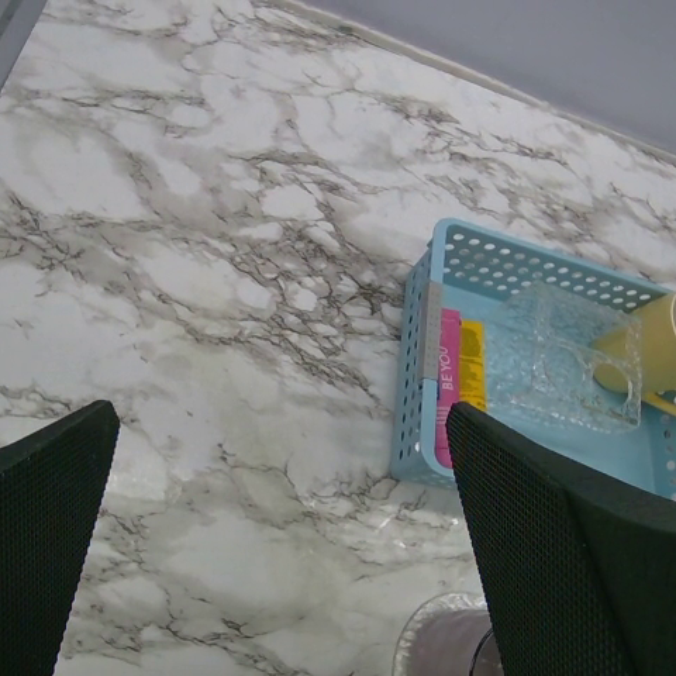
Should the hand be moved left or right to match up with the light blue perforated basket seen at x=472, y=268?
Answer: For the light blue perforated basket seen at x=472, y=268, it's right.
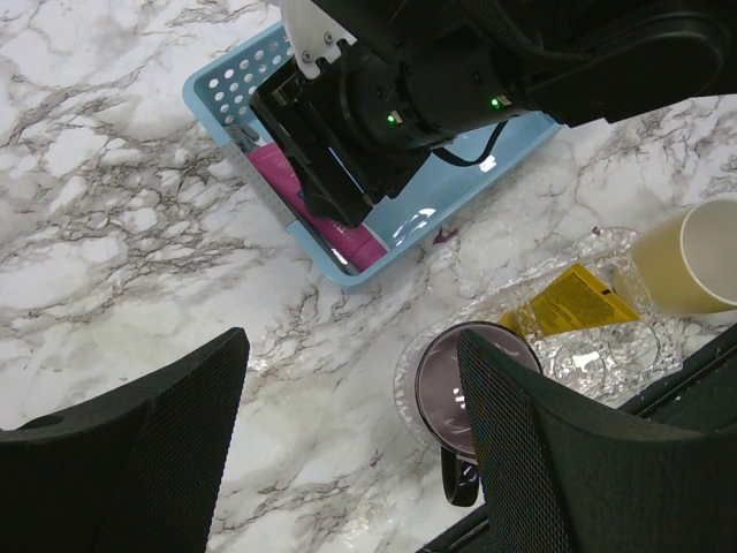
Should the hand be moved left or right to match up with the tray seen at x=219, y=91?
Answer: For the tray seen at x=219, y=91, it's left.
